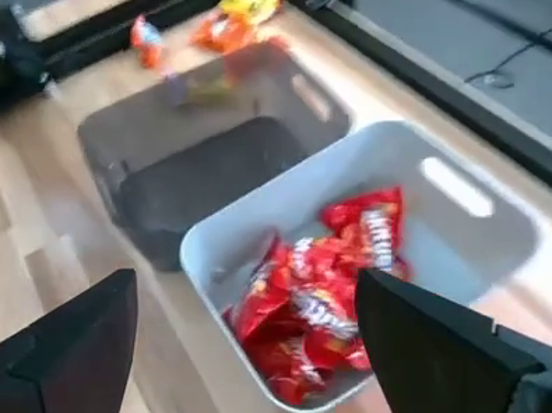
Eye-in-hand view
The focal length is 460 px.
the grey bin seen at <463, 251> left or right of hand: right
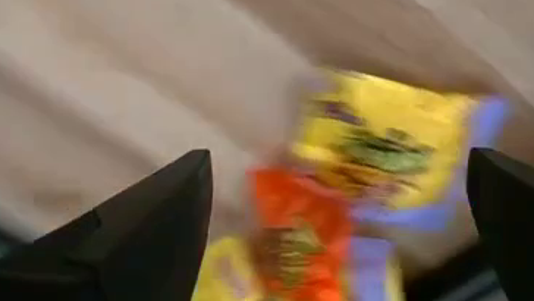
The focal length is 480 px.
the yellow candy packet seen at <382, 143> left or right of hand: right
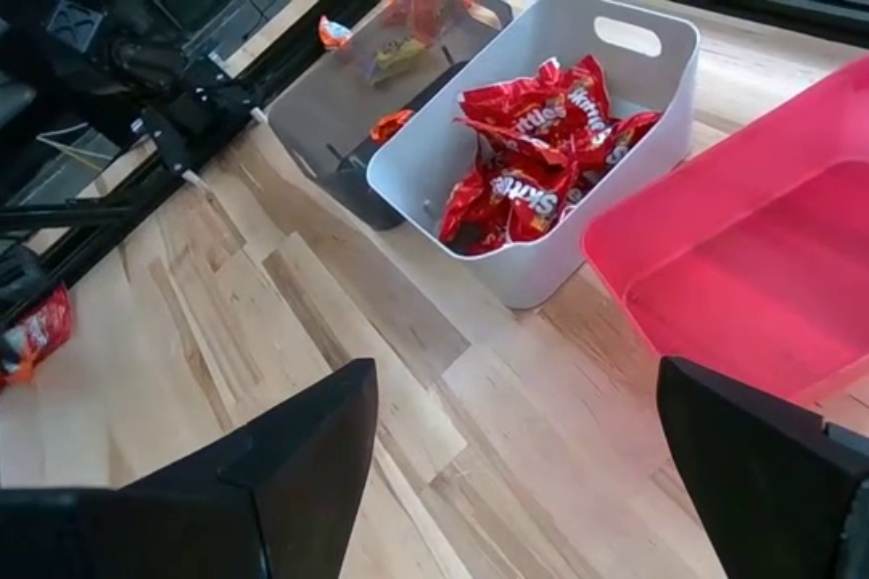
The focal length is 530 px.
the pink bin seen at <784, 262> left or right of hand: right
